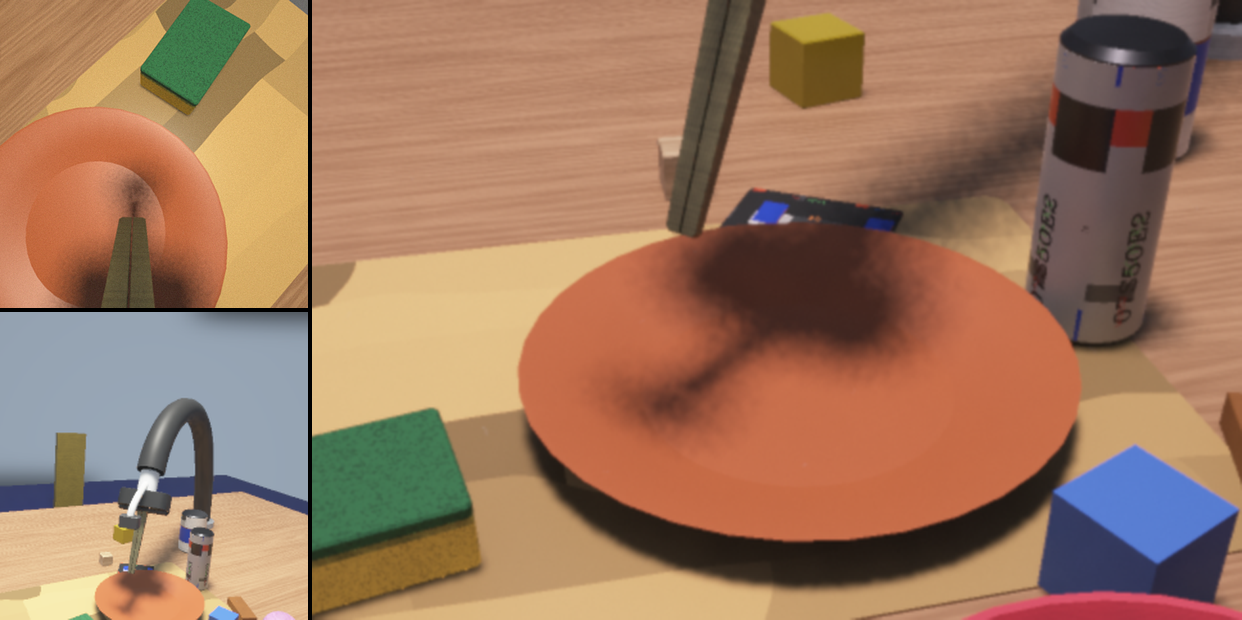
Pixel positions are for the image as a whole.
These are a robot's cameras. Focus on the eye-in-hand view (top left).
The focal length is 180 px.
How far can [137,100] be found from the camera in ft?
0.593

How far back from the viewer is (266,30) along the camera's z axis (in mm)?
203

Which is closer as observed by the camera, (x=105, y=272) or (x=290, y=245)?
(x=105, y=272)

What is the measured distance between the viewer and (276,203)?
0.587 ft

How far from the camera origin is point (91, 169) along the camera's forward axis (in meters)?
0.164

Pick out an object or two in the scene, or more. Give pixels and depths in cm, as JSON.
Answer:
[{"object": "sponge", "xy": [192, 54], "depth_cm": 16.1}, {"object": "plate", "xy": [75, 208], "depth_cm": 15.8}]

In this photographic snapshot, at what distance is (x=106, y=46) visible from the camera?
187 millimetres

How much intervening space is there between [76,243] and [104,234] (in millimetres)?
26

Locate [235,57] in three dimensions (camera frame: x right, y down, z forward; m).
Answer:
(0.085, -0.102, 0.196)

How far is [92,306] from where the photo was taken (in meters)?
0.149

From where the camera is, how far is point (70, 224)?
0.156 metres

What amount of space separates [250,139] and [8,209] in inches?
9.27

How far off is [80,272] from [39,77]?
195mm

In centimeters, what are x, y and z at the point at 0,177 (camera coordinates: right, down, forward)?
(-13.6, 2.1, 14.4)

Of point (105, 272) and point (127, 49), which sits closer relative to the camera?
point (105, 272)

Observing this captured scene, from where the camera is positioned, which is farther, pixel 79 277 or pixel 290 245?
pixel 290 245

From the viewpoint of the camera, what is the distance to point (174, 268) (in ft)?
0.508

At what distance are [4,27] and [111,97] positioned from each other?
0.472 feet
